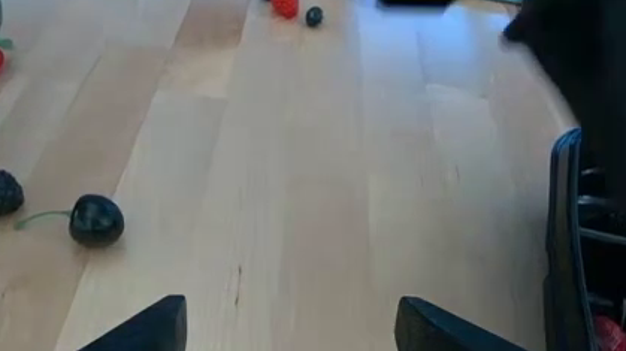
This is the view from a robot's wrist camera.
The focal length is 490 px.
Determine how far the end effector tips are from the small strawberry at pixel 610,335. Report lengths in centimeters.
That's about 18.9 cm.
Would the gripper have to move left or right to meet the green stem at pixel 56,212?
For the green stem at pixel 56,212, it's left.
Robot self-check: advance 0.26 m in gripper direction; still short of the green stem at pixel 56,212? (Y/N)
N
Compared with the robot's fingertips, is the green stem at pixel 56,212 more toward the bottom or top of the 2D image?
The green stem at pixel 56,212 is closer to the top edge than the robot's fingertips.
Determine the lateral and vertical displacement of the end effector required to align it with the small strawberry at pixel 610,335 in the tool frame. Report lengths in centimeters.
Move the gripper 15.3 cm right and 6.2 cm down.
